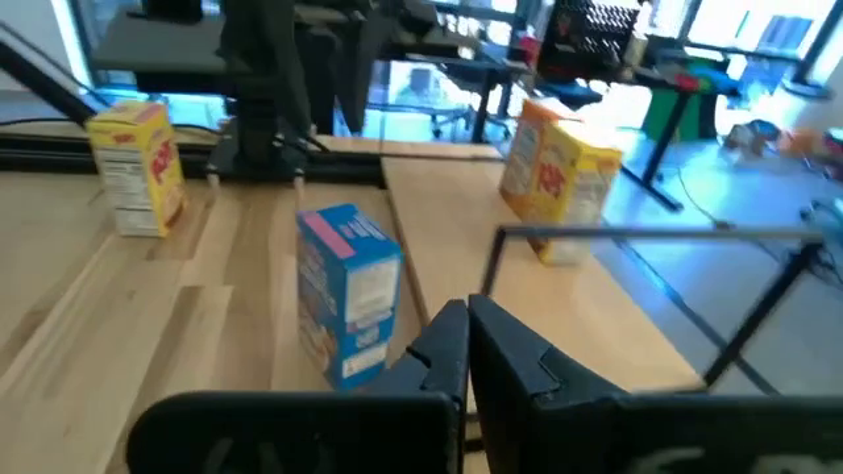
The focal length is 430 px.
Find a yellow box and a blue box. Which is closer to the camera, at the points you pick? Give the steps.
Yellow box: at (129, 131), depth ≈ 38.3 cm
Blue box: at (349, 256), depth ≈ 26.2 cm
Compare the depths: 26.2 < 38.3
Closer to the camera: blue box
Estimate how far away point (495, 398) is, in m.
0.078
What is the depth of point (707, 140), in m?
4.129
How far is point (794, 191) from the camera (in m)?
3.400
